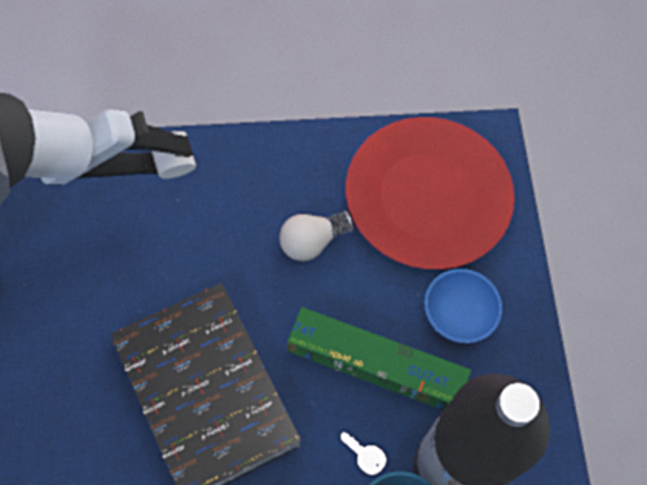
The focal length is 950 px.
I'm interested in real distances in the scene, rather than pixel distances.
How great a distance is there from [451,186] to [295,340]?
11.15 inches

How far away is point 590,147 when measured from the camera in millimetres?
2091

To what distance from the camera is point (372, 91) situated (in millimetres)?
2123

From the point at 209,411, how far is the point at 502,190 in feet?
1.435

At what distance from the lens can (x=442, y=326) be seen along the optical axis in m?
1.086

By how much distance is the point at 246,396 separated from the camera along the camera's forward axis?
40.17 inches

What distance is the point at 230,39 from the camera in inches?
85.13

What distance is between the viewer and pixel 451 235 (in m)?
1.134

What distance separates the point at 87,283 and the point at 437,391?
0.418 metres

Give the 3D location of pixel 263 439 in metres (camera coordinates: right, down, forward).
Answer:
(-0.063, 0.207, 1.003)

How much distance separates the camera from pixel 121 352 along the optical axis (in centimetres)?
103.3

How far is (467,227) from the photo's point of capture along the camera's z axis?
3.732ft

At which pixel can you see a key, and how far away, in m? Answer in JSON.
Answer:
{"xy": [366, 456], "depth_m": 1.030}

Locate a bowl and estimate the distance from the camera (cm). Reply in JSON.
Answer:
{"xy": [464, 306], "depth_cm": 110.0}

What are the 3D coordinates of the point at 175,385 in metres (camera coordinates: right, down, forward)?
(-0.159, 0.153, 1.022)

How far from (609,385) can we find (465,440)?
118.0cm

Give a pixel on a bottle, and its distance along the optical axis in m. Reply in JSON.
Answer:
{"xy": [484, 440], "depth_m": 0.782}
